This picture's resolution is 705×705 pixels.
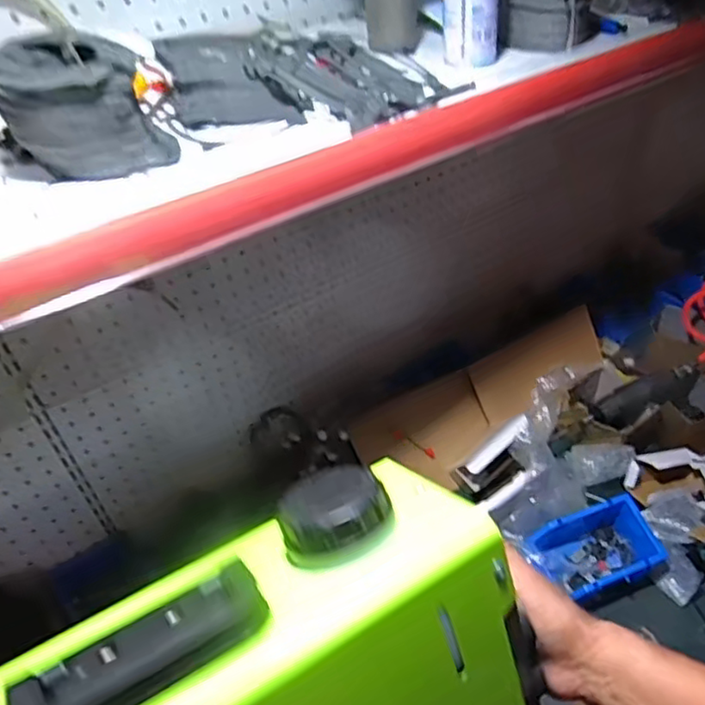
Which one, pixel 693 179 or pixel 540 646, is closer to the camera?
pixel 540 646

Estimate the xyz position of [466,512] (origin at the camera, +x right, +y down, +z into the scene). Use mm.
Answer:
(69, 98, 377)

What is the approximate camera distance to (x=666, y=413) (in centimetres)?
106.4

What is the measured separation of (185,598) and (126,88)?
33.1cm

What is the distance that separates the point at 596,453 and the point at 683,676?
67.9cm

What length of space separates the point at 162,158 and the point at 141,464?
1.736 ft

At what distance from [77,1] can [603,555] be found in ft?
2.956

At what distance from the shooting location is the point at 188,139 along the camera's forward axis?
56.4 cm

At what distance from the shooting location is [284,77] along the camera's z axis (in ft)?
1.868

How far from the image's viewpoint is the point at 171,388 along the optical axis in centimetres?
91.2

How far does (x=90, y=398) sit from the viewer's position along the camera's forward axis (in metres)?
0.856

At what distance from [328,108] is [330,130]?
2.1 centimetres

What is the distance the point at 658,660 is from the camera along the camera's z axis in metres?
0.387

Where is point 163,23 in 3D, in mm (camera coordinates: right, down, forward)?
(-177, -314, 742)

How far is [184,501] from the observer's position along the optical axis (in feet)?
3.274

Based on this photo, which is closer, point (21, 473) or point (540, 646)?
point (540, 646)

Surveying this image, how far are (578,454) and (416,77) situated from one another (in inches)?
26.32

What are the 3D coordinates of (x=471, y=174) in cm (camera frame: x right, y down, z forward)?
(19.6, -27.5, 107.4)

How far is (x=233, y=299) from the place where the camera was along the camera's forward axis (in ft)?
3.023

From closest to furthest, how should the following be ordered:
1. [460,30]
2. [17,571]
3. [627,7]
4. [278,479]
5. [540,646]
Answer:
[540,646] → [460,30] → [627,7] → [17,571] → [278,479]

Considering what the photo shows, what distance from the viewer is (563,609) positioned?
0.426 metres

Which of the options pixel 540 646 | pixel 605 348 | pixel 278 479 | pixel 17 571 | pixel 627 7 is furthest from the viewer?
pixel 605 348

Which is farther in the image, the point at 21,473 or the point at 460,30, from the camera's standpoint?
the point at 21,473
